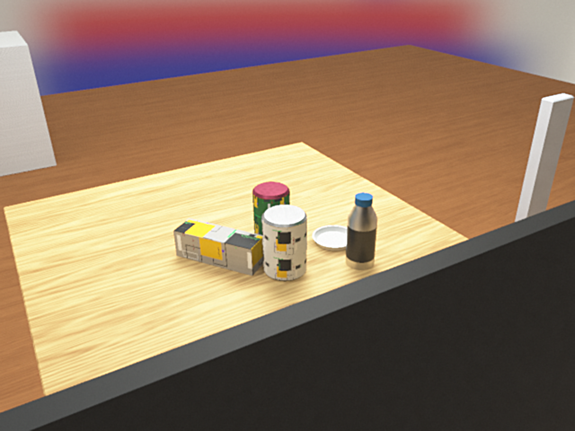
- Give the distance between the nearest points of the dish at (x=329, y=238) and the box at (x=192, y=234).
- ~4.0 inches
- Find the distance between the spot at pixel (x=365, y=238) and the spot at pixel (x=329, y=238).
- ~5.1 inches
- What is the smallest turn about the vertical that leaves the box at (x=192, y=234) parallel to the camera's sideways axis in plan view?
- ~25°
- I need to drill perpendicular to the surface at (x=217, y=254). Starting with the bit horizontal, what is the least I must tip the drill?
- ~0°
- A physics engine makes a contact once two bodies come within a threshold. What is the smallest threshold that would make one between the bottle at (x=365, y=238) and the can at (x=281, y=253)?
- ~2.8 inches
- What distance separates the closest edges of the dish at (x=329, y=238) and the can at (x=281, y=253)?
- ~2.1 inches
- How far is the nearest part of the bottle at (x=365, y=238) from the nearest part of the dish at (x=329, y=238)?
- ~0.6 inches
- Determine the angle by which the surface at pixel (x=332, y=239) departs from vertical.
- ~90°
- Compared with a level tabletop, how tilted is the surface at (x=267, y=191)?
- ~1°
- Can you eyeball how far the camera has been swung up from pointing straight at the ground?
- ~62°
